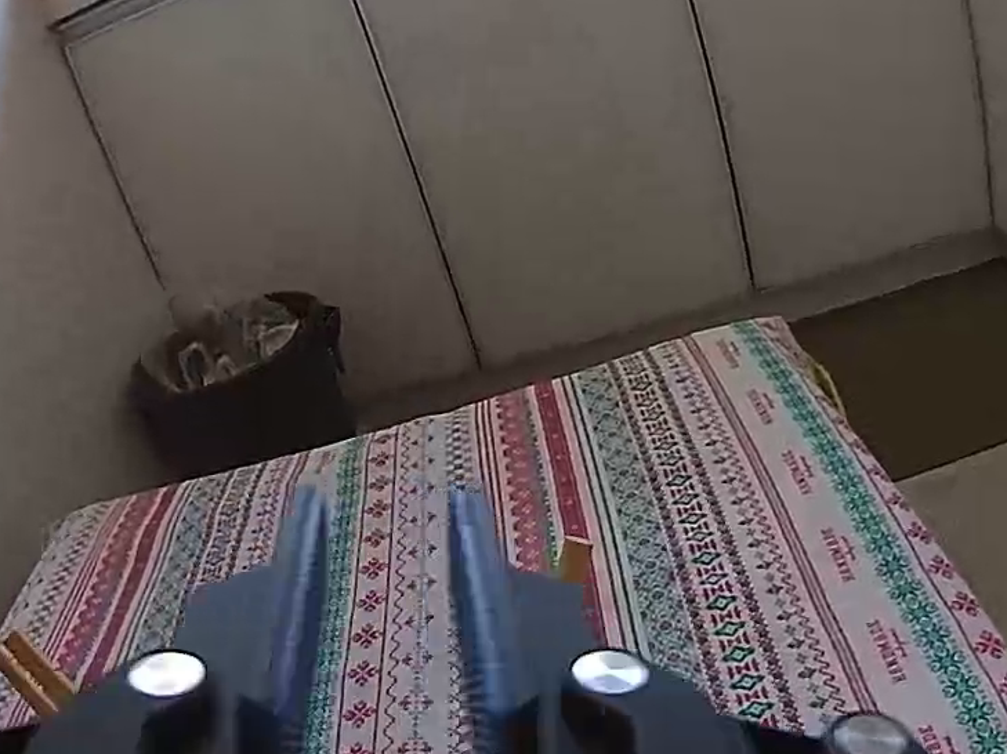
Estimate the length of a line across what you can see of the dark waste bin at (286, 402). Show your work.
Physical span ≈ 25.7 cm
Opposite edges: (137, 409), (341, 357)
Apparent span = √((341 - 137)² + (409 - 357)²) = 211 px
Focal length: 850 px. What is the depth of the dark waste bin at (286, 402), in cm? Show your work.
Distance = focal length × physical span / apparent span = 850 × 25.7 / 211 = 103.5 cm
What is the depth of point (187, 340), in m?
1.104
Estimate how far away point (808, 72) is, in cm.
97.0
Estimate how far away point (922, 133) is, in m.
0.979
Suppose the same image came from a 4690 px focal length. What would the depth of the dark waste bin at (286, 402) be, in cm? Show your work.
Distance = focal length × physical span / apparent span = 4690 × 25.7 / 211 = 571.2 cm
